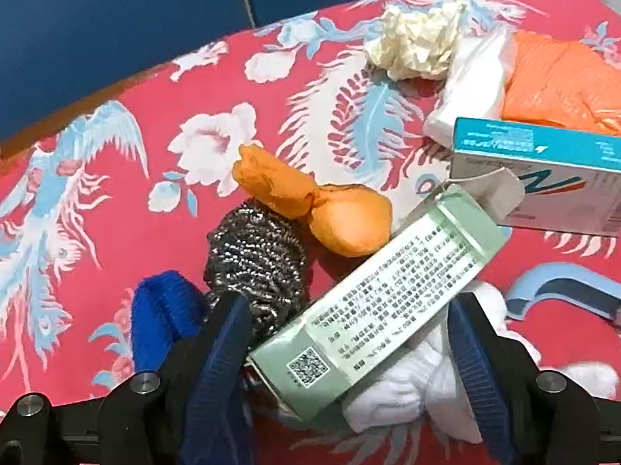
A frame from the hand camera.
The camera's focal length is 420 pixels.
Input: When you look at this picture and think about how far things are from the camera, which would you say is nearer, the orange bag at pixel (563, 83) or the long pale green carton at pixel (386, 301)?
A. the long pale green carton
B. the orange bag
Output: A. the long pale green carton
Input: Determine the physical width of the long pale green carton at pixel (386, 301).
A. 0.046 meters
B. 0.025 meters
Output: B. 0.025 meters
